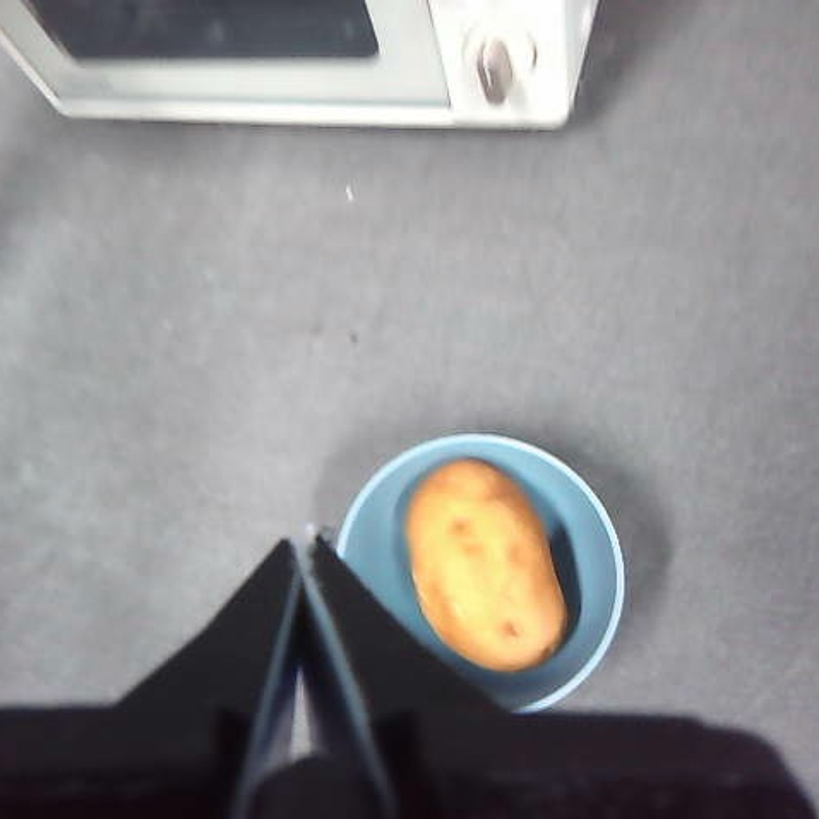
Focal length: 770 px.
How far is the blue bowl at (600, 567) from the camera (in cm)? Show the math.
True span ≈ 12.0 cm
Edges: (397, 456), (601, 660)
Span in the image = sqrt((601 - 397)^2 + (660 - 456)^2) = 288 px
Depth = focal length * true span / span in the image = 770 * 12.0 / 288 = 32.1 cm
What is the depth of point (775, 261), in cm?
39.4
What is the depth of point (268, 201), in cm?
51.3
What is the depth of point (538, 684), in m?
0.326
